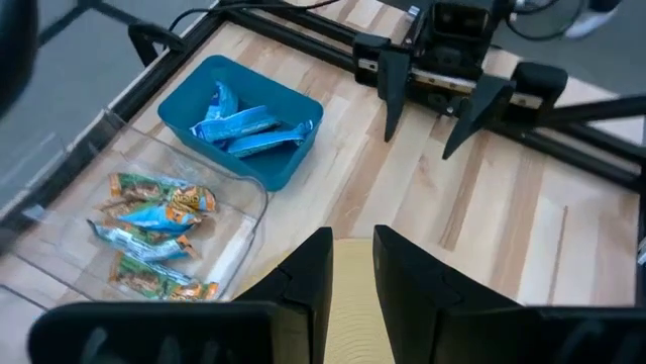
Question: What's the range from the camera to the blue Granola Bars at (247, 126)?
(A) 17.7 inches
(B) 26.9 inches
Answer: A

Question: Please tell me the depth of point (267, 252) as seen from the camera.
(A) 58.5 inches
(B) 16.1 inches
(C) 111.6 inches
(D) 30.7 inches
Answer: B

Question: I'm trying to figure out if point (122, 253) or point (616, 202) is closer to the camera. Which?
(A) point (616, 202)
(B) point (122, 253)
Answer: B

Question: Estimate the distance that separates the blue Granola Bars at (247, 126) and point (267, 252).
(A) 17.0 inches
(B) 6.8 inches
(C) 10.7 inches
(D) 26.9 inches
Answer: B

